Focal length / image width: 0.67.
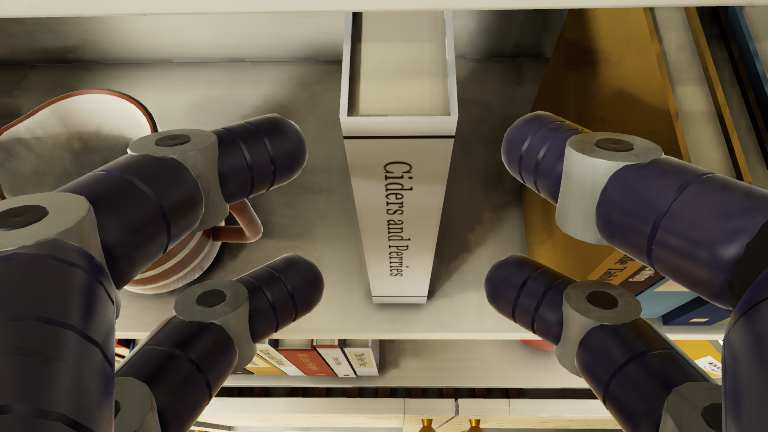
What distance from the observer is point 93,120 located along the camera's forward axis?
13.01 inches

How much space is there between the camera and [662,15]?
8.32 inches

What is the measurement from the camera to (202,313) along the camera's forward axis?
0.581 ft

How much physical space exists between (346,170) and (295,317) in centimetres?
24.3

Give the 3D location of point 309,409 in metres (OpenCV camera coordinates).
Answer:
(-0.096, 0.248, 0.665)

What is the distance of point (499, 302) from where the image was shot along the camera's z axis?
0.20m

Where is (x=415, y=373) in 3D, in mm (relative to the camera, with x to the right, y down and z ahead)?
(41, 205, 673)

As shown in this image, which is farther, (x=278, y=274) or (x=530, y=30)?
(x=530, y=30)

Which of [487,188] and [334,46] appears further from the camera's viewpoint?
[334,46]

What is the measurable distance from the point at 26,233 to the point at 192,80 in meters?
0.41

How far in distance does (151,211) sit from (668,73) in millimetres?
189

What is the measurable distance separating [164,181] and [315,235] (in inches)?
10.72

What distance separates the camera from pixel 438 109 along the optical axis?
0.575ft

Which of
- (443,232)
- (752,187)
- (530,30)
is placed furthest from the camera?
(530,30)

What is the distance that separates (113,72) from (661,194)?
498mm

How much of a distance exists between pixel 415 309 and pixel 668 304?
6.69 inches

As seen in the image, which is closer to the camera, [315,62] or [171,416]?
[171,416]

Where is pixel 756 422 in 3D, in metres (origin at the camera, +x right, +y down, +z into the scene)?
(0.050, 0.028, 0.069)

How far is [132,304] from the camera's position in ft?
1.28

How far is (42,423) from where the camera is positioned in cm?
6.5

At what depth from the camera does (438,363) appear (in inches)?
26.66

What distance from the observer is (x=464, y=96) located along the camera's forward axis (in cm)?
46.2

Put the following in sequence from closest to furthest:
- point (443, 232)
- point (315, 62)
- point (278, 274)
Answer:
point (278, 274), point (443, 232), point (315, 62)
